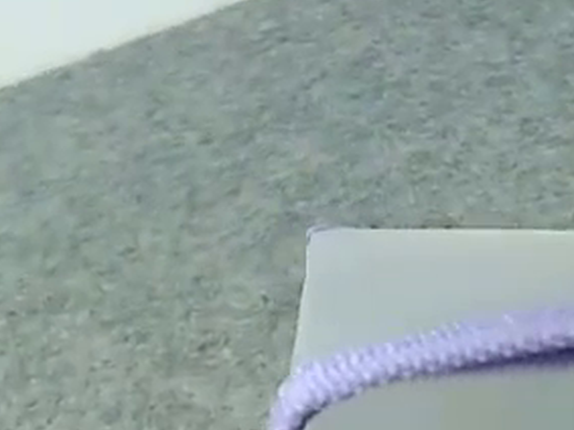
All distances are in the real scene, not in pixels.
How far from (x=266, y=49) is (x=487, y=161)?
0.145 metres

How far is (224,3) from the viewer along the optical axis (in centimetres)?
50.6

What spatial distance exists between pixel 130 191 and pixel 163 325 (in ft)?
0.278

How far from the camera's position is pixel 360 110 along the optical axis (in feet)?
1.352

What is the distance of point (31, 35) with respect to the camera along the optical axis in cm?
48.6

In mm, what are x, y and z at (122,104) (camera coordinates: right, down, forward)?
(-79, -53, 459)

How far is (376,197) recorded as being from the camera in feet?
1.208

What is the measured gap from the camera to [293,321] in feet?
1.081

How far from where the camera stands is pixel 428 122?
395mm

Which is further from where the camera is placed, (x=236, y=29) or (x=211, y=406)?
(x=236, y=29)

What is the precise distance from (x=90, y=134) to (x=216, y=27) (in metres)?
0.094

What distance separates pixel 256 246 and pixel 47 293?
0.282 ft

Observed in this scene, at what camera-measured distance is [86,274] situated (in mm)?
373

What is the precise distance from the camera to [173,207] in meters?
0.392

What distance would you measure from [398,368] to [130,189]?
1.042 ft

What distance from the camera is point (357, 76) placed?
0.432m

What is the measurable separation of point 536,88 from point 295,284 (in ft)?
0.465

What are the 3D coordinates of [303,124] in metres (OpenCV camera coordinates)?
(0.007, -0.040, 0.414)

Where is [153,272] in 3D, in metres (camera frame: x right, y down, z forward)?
(-0.053, 0.023, 0.365)
